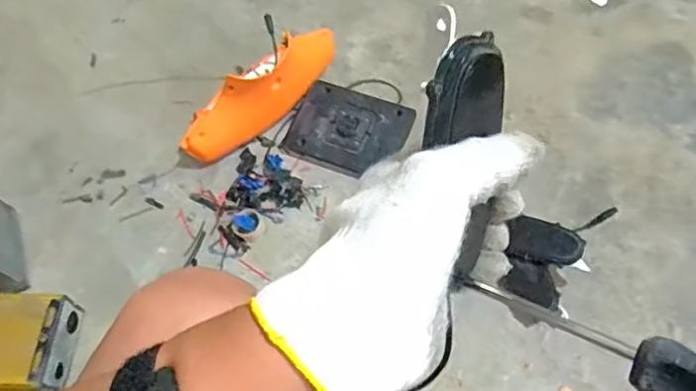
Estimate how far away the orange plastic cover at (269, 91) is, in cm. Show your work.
Edge pixels: (180, 149), (334, 34)
Real size ~ 29.4 cm
Size in pixels = sqrt((334 - 180)**2 + (149 - 34)**2) = 192 px
Focal length ~ 600 px
Distance from the camera = focal length * real size / size in pixels = 600 * 29.4 / 192 = 91.9 cm
